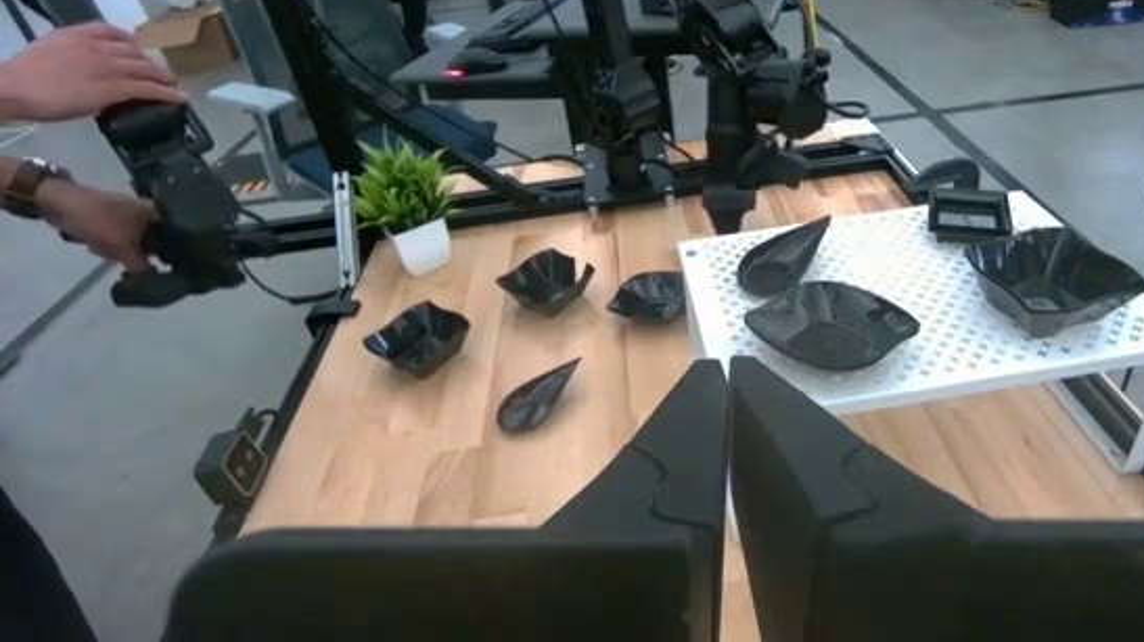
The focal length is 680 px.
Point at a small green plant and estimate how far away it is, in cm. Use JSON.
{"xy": [402, 201], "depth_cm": 78.8}
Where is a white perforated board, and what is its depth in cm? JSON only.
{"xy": [969, 356], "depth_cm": 44.6}
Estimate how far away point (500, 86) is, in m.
1.28
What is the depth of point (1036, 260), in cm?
47.1
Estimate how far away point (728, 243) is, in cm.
58.5
